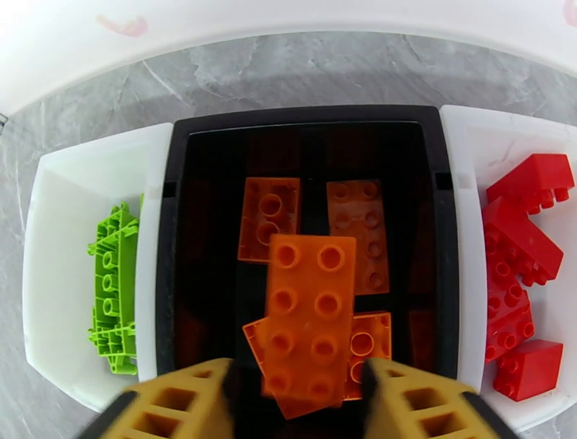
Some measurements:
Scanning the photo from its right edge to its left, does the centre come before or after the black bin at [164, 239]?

Before.

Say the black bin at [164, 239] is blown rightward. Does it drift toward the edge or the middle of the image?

The middle.

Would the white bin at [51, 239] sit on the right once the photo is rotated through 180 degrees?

Yes.

